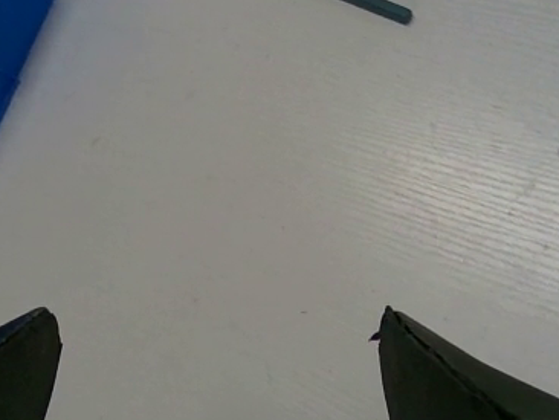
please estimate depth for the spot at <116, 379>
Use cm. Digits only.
37.9

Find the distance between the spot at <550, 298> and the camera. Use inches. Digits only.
11.5

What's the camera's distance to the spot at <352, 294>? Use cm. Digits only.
33.1

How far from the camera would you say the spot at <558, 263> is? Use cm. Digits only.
29.6

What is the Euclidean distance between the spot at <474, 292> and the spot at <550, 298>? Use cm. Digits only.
3.5

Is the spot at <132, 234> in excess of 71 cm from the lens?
no

